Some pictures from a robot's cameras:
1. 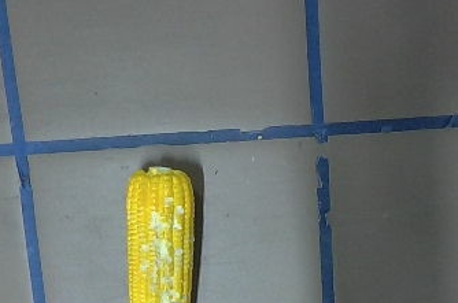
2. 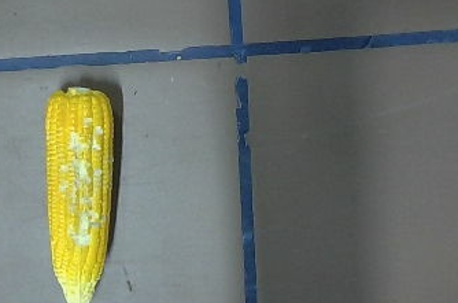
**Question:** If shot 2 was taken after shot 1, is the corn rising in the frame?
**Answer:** yes

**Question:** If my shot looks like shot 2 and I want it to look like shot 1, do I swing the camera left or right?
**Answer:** left

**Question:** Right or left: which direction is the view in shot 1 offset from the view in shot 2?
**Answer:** left

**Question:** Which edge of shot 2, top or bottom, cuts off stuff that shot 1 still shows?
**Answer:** top

